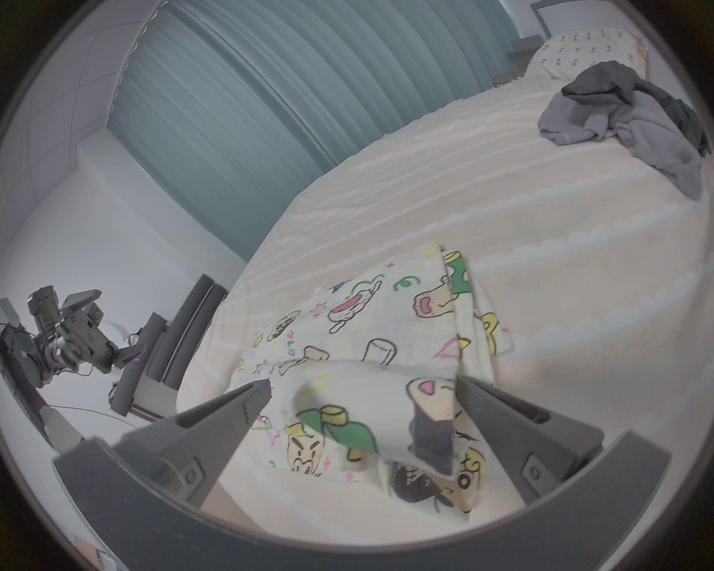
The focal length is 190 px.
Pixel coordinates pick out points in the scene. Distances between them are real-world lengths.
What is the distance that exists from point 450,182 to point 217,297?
230.7cm

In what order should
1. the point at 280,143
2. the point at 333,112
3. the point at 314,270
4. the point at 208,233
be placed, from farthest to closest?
the point at 208,233 > the point at 280,143 > the point at 333,112 > the point at 314,270

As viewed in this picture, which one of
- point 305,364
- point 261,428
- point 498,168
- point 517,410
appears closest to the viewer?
point 517,410

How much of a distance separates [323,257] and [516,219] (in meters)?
0.312

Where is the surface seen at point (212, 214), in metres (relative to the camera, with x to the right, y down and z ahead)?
(-1.562, -0.774, 1.719)

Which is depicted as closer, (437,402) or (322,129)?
(437,402)

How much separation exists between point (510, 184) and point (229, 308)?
2.629 ft

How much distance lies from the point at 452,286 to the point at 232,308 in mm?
658

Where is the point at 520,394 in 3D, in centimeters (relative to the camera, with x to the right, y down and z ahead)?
(10.2, 6.7, 8.7)

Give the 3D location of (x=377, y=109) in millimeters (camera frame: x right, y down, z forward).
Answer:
(139, -1161, 990)

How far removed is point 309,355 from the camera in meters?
0.165

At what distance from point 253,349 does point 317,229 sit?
0.355 metres

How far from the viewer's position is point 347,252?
0.320 metres

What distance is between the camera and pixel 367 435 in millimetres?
73

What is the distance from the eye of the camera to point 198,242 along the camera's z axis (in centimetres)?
177.0

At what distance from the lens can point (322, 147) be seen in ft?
4.022

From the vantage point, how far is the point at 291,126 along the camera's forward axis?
1.108m

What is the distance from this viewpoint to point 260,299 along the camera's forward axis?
44.7cm

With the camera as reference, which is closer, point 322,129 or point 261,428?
point 261,428

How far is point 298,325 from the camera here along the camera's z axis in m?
0.190

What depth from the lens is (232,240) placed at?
6.488 feet

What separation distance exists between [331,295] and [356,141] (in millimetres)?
1414

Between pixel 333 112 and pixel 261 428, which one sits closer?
pixel 261 428
